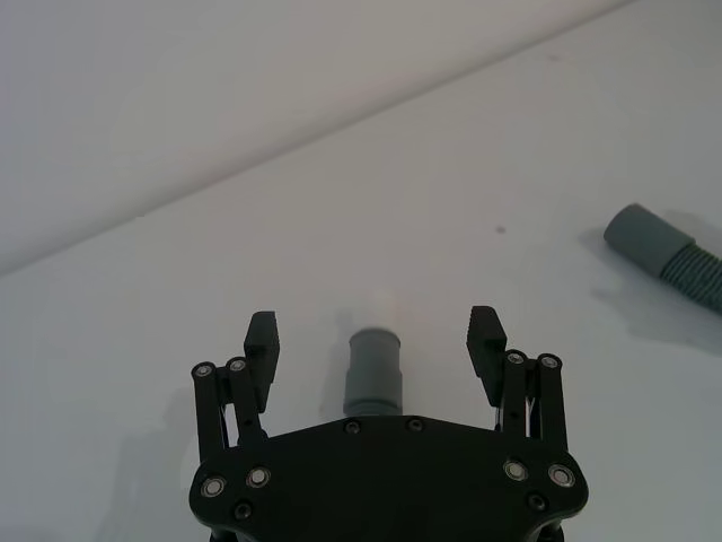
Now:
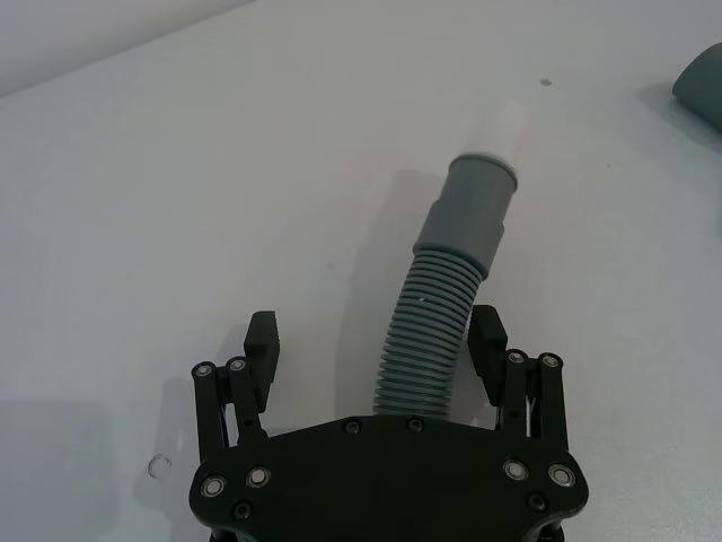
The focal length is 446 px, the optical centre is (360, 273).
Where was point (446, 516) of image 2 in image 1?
on the gripper
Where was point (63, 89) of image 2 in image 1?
[94, 254]
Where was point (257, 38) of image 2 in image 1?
[257, 200]
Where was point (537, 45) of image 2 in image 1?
[494, 192]
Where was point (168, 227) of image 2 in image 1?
[179, 378]
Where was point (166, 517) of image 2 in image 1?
out of view
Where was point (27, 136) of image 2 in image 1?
[63, 298]
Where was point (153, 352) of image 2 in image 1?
[163, 499]
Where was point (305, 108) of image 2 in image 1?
[296, 262]
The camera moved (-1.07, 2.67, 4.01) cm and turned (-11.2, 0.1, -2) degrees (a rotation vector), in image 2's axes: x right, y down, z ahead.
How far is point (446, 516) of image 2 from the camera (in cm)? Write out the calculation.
Match in image 1: it moves with the camera, so can't triangulate
Depth: about 9.2 cm
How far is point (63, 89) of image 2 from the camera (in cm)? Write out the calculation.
Match in image 1: (94, 254)
Lens distortion: small
Corrected for the turn = (94, 254) rotated by (11.2, -0.1, 2) degrees = (87, 155)
Shift in y = 155 - 89 = 66 px
Pixels from centre = 155 - 273 = -118 px
Depth = (focal length * move down - pixels from centre * move ahead) / shift = (446 * 2.67 - (-118) * 4.01) / 66 = (1190.82 - (-473.18)) / 66 = 1664 / 66 = 25.2 cm
